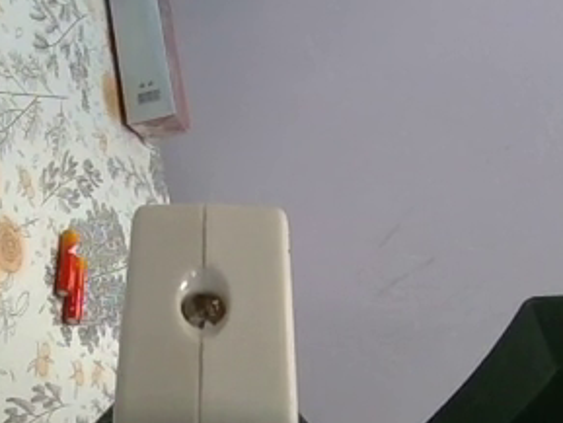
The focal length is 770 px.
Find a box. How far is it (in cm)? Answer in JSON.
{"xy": [156, 108], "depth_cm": 60.2}
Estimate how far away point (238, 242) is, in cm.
9.3
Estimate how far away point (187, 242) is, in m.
0.09
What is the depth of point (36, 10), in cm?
47.9
